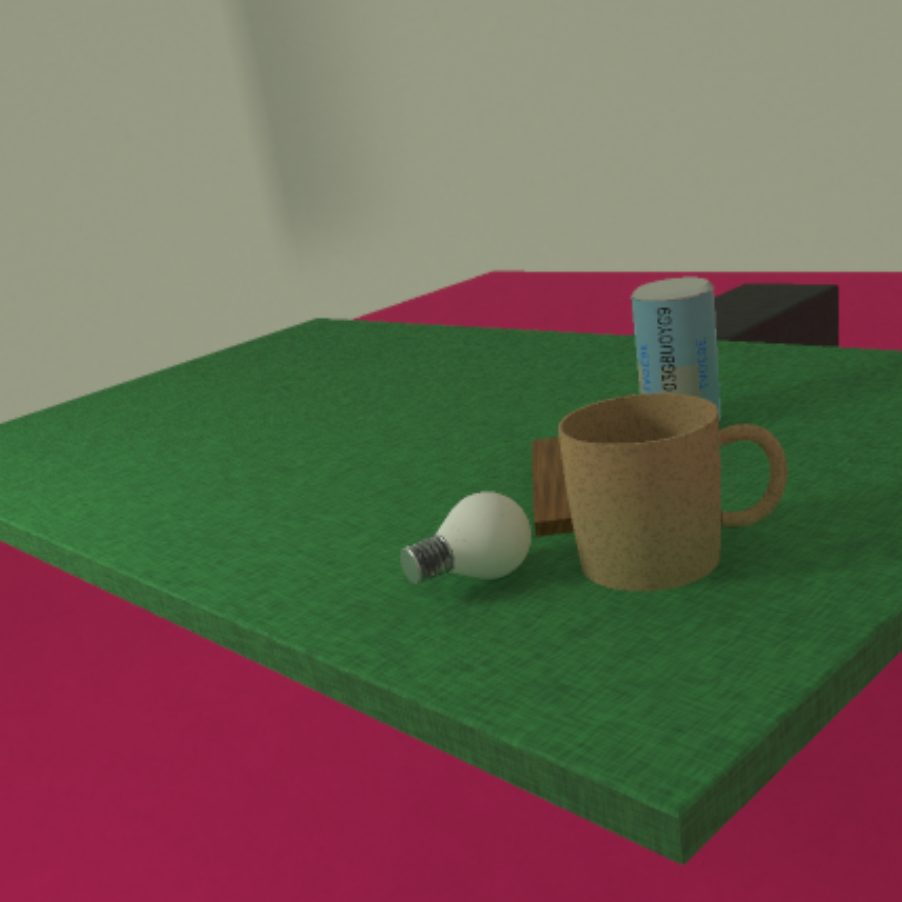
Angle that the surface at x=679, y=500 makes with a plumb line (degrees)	2
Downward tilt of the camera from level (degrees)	19
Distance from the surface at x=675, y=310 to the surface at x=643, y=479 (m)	0.283
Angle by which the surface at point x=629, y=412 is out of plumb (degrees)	0
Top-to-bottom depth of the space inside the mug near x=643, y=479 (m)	0.089
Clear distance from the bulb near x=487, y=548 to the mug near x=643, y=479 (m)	0.028
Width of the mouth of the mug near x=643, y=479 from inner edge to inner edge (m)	0.093
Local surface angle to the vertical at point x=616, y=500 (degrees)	2
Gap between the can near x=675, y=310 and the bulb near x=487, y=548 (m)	0.240
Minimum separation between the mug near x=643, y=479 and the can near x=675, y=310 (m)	0.184
